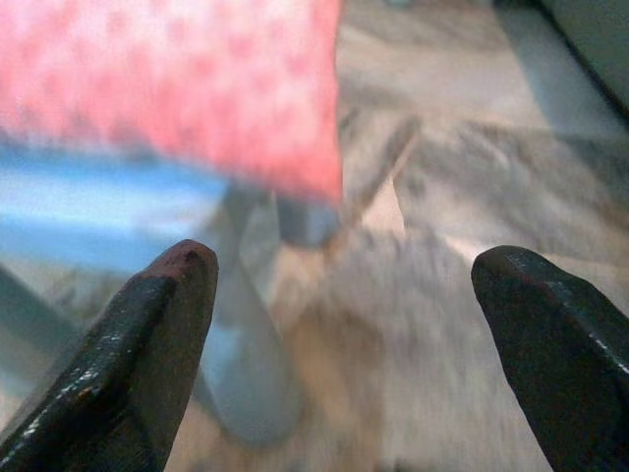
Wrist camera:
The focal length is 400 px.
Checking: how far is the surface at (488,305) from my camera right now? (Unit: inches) The depth is 3.7 in.
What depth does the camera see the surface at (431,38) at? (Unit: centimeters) The camera is 92.9 cm from the surface at (431,38).
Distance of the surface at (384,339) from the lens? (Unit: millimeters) Around 448 mm.
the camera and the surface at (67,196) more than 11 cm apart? yep
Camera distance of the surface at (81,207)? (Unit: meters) 0.204 m or so.
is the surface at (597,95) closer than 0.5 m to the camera nope
